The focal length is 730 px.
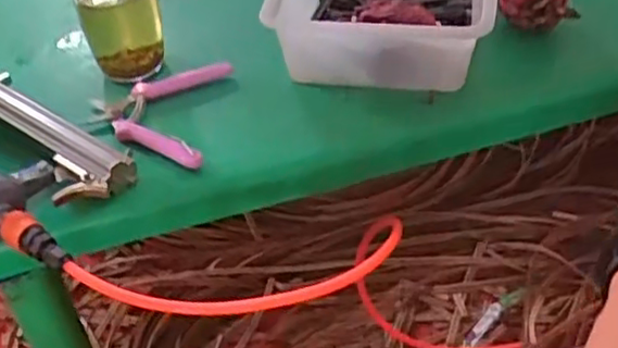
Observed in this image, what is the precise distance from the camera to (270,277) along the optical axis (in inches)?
46.56

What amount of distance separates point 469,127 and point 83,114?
37.2 cm

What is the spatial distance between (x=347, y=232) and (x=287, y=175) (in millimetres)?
588

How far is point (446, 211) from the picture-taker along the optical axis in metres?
1.29

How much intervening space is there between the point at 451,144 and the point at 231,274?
0.59 meters

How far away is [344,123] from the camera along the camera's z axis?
68.0cm

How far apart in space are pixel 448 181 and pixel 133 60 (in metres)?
0.69

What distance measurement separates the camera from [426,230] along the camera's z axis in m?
1.27

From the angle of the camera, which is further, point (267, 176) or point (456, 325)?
point (456, 325)

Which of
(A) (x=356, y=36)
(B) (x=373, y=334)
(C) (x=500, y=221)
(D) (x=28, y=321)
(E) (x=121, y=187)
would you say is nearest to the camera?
(E) (x=121, y=187)

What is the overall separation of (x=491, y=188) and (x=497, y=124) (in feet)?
2.12

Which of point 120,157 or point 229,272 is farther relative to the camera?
point 229,272

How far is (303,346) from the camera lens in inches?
43.22

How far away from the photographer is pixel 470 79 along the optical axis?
2.242 feet

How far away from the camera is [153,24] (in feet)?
2.32

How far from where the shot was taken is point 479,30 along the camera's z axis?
2.167 ft

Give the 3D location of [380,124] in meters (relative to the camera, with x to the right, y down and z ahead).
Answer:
(0.065, -0.045, 0.673)

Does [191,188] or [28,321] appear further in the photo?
[28,321]

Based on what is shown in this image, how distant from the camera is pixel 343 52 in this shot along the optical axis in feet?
2.25

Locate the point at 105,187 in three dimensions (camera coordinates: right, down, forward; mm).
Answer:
(-164, 11, 582)

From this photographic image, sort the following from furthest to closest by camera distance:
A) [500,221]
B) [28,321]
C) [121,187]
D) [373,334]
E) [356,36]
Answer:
1. [500,221]
2. [373,334]
3. [28,321]
4. [356,36]
5. [121,187]

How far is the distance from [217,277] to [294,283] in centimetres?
12.8

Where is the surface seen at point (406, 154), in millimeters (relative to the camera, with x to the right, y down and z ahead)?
(87, -17, 660)
